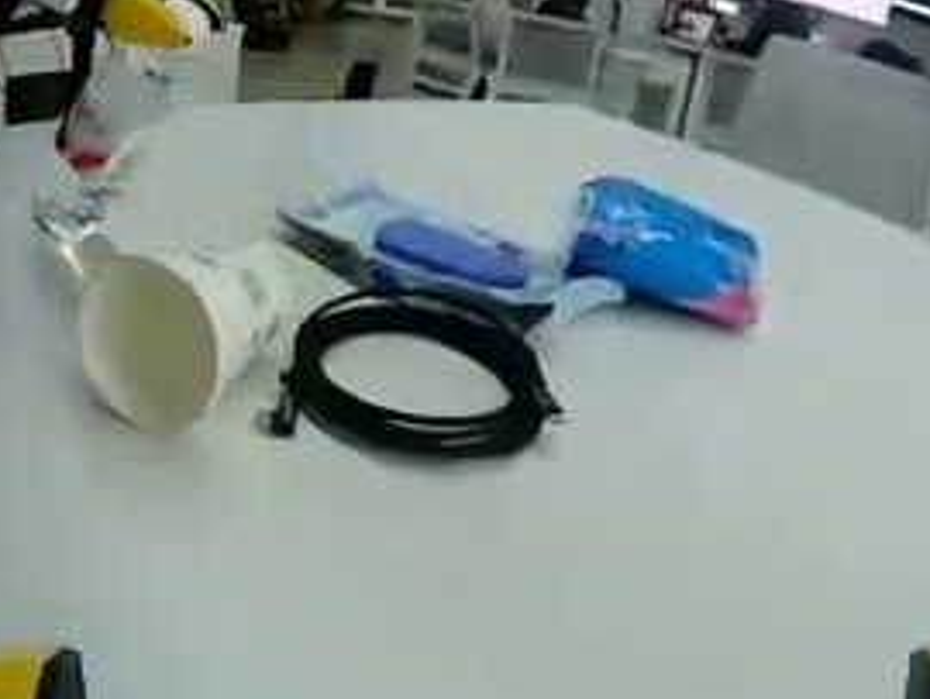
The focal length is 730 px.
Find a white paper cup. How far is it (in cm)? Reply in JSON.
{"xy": [173, 325], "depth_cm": 27.3}
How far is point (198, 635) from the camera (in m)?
0.193
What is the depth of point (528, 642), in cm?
21.6
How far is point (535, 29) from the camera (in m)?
3.002
